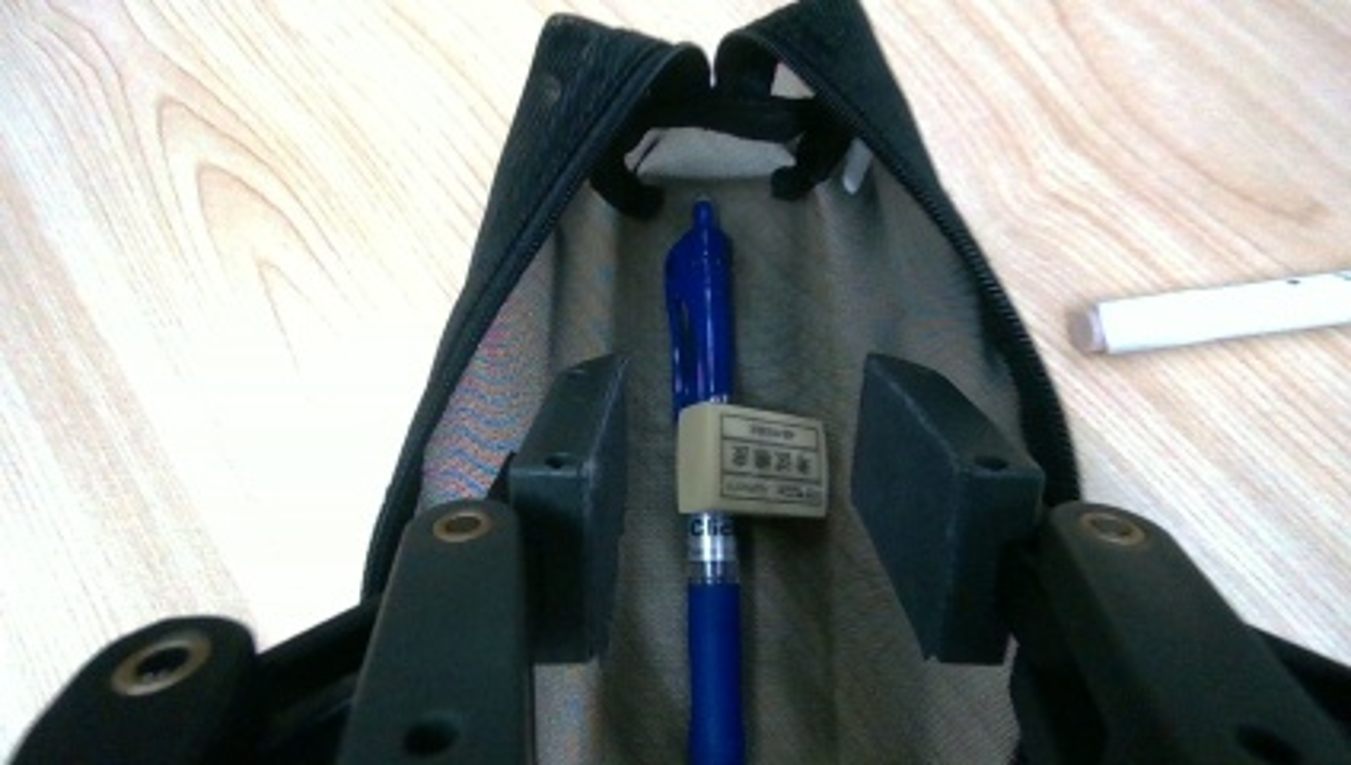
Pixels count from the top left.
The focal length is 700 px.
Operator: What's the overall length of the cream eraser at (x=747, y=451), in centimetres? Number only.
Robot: 3.5
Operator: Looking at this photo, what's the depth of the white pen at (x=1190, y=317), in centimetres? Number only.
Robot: 16.0
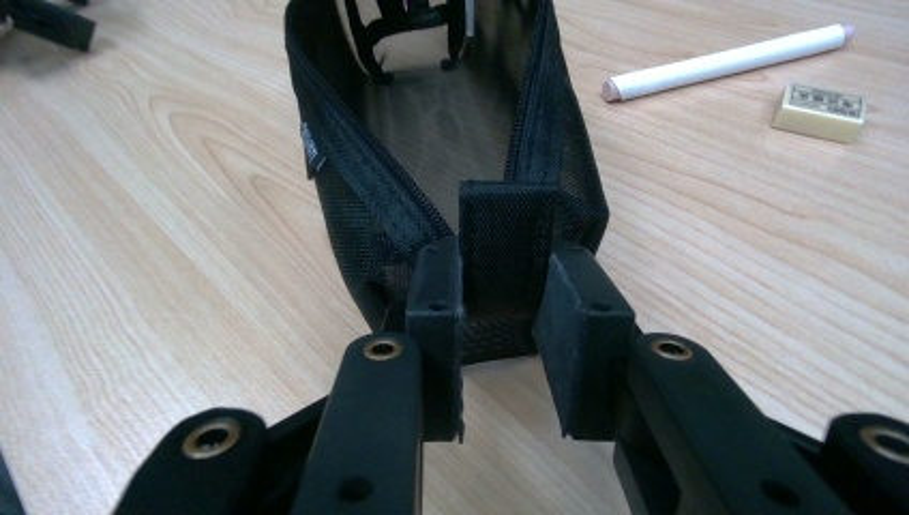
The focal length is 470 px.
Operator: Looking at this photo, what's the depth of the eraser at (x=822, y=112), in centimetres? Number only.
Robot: 20.8
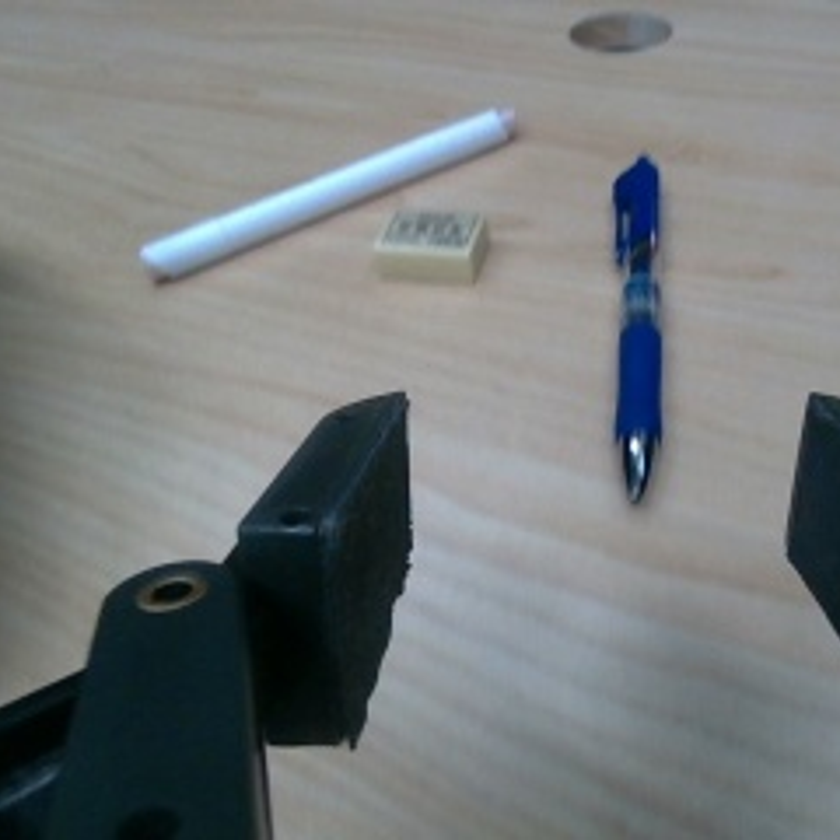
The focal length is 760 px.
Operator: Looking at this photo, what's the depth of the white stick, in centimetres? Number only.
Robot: 25.1
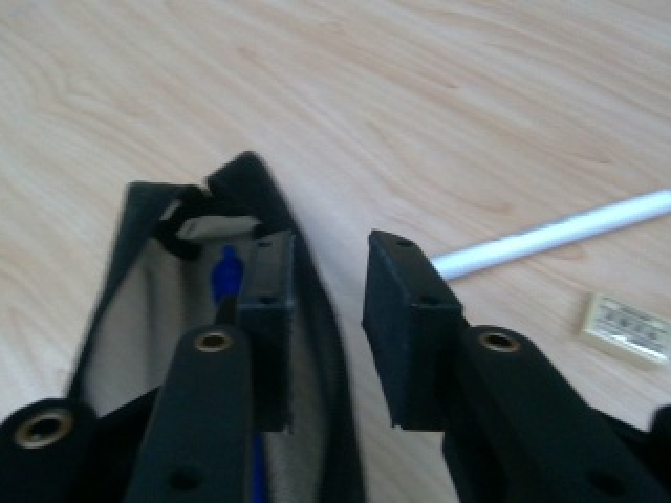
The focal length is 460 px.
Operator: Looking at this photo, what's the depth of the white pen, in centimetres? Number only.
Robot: 22.7
